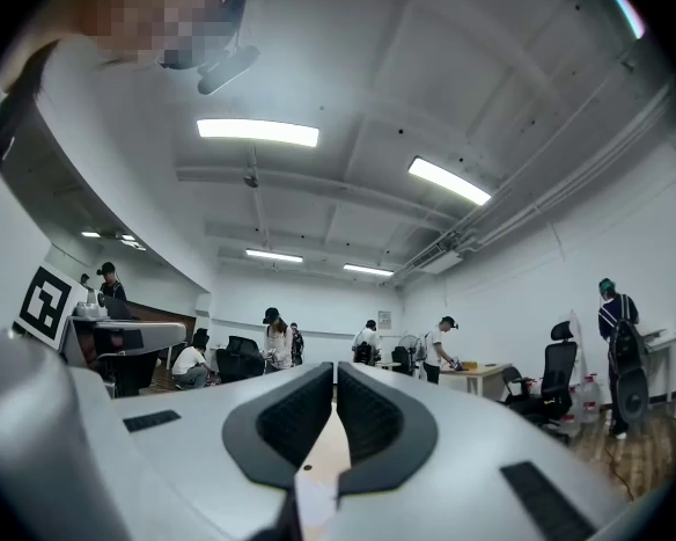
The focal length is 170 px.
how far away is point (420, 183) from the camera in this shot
2.65 metres
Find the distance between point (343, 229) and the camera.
3.79 metres
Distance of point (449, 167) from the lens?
2.29 metres
